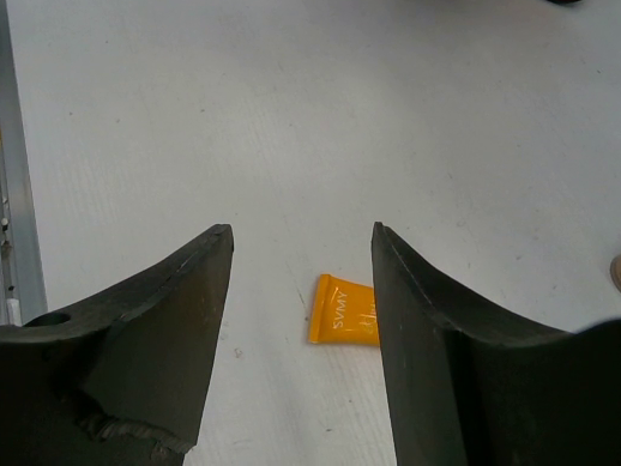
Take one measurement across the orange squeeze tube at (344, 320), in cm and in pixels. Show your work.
True size ~ 3.8 cm
Edges: (344, 342), (346, 282)
Size in the image = sqrt((346 - 344)**2 + (342 - 282)**2) = 60 px
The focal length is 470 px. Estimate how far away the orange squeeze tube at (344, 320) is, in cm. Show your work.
Depth = focal length * true size / size in the image = 470 * 3.8 / 60 = 29.8 cm
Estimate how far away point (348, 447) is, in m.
0.274
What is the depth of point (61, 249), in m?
0.318
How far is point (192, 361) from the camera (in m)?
0.107
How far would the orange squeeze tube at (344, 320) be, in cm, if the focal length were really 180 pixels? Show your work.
Depth = focal length * true size / size in the image = 180 * 3.8 / 60 = 11.4 cm
